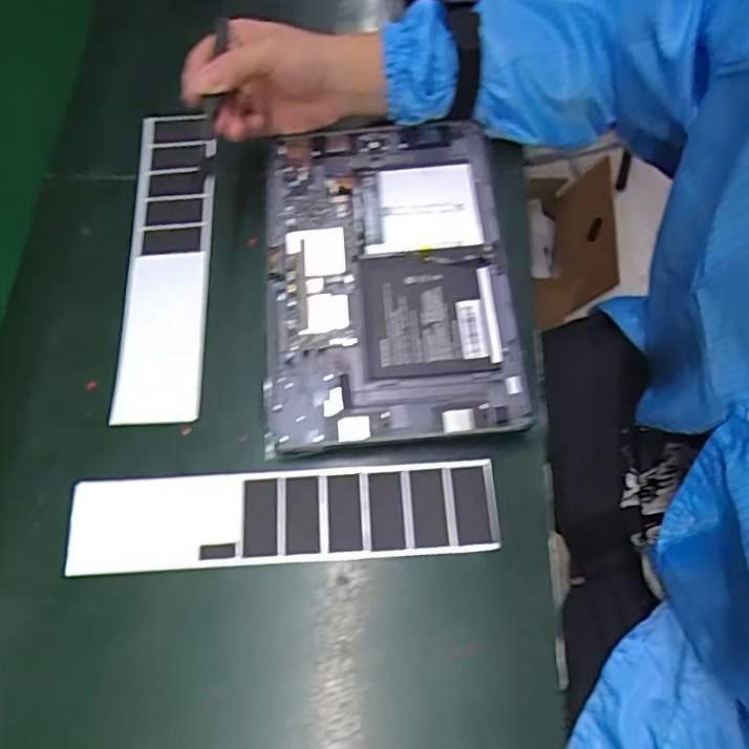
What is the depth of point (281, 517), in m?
0.385
